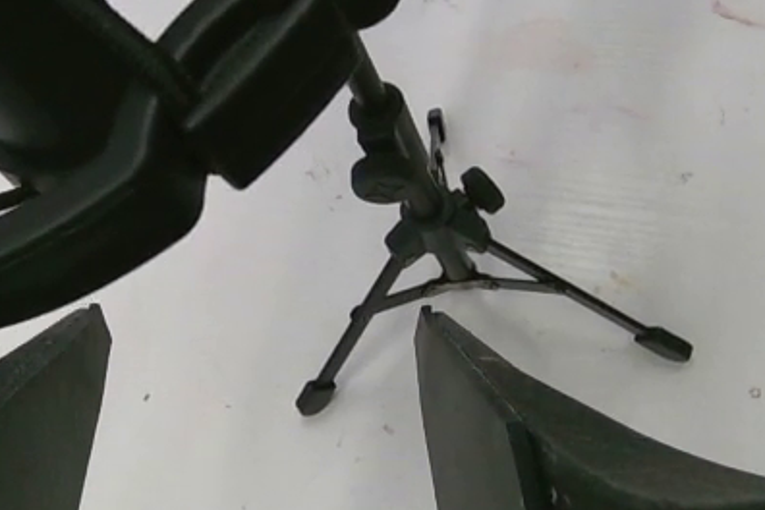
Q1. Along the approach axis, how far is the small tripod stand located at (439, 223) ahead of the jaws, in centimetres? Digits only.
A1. 11.6

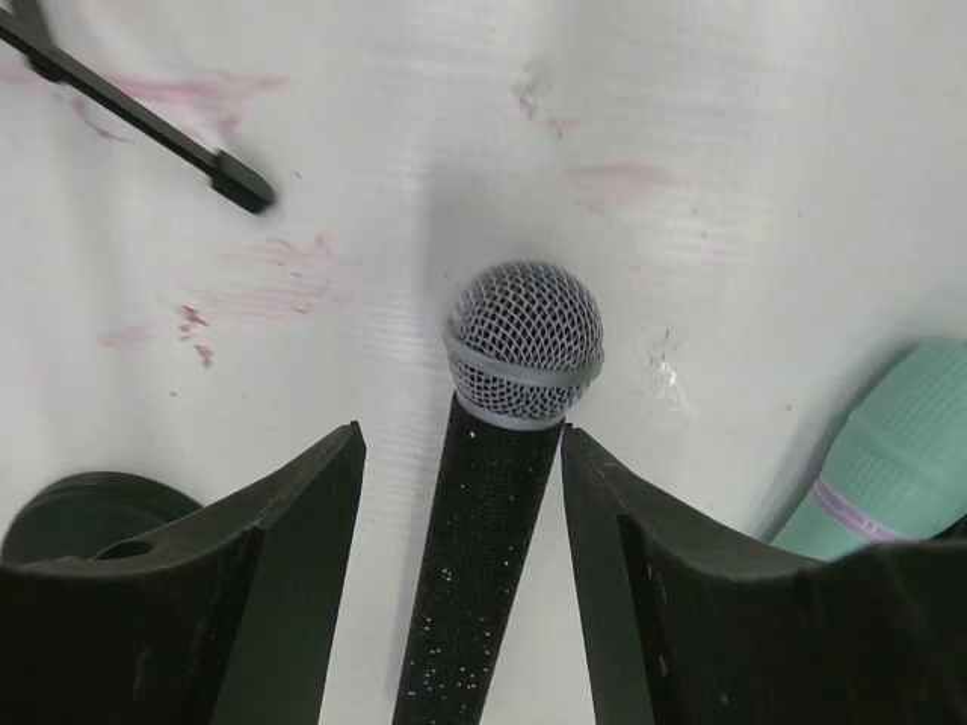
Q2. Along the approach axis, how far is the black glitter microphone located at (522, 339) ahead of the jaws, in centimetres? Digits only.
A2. 3.1

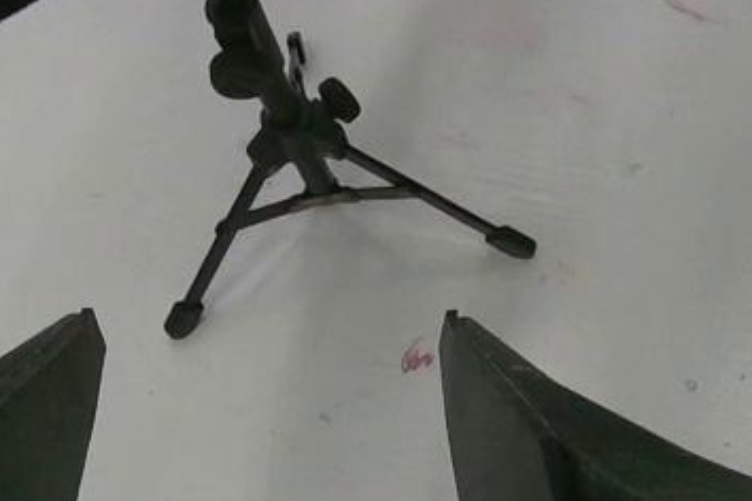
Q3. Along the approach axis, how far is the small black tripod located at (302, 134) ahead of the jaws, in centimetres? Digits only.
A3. 17.8

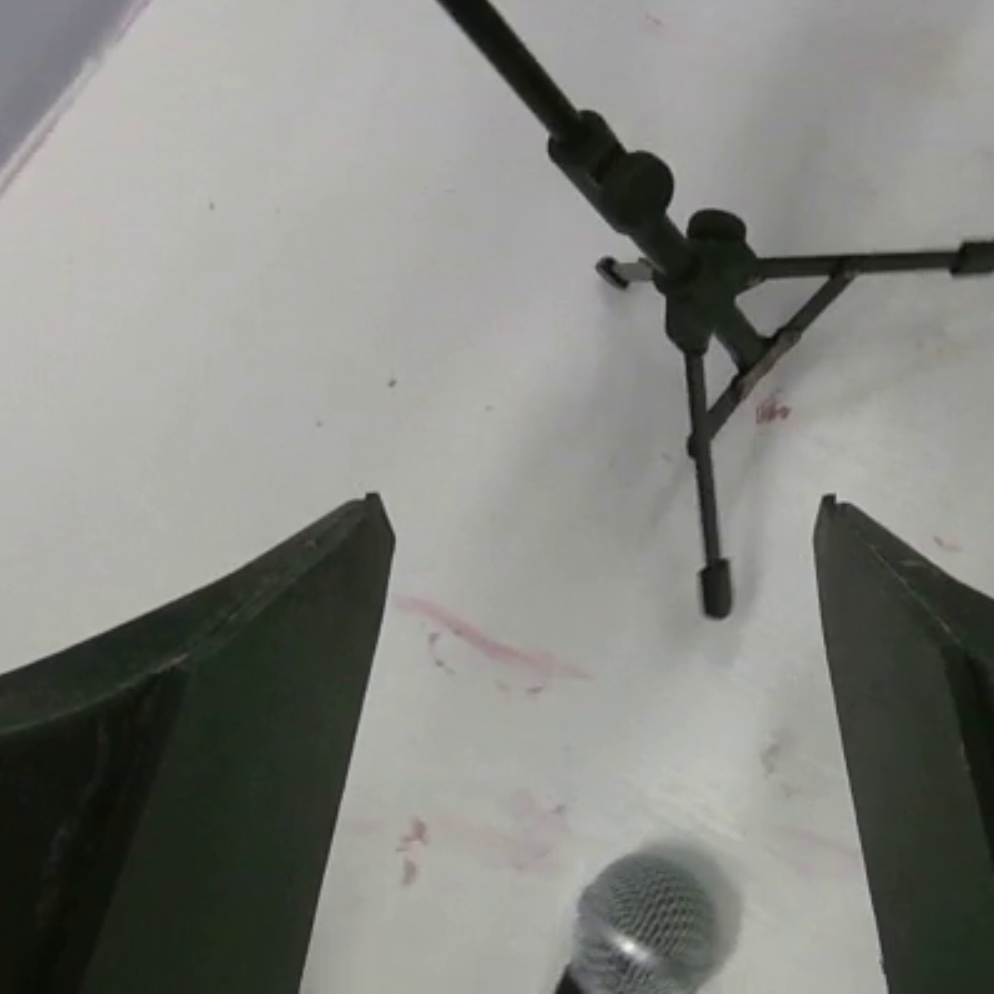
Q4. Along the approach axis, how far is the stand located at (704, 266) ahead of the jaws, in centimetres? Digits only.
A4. 16.4

